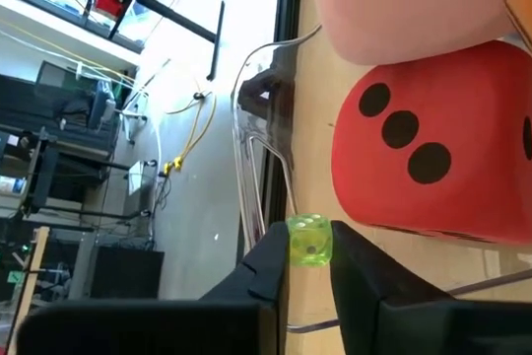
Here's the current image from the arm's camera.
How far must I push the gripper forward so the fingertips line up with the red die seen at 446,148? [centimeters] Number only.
2.4
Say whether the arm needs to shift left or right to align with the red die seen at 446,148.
right
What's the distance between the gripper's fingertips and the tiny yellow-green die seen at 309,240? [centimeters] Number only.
1.1
